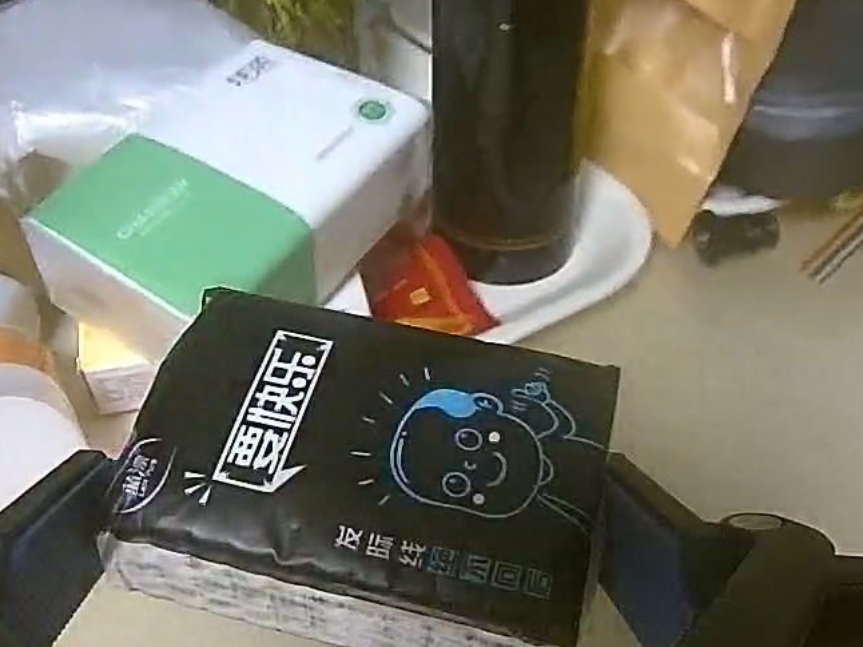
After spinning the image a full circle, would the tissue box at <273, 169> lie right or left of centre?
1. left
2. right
1

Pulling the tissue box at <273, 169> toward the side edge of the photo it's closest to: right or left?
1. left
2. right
1

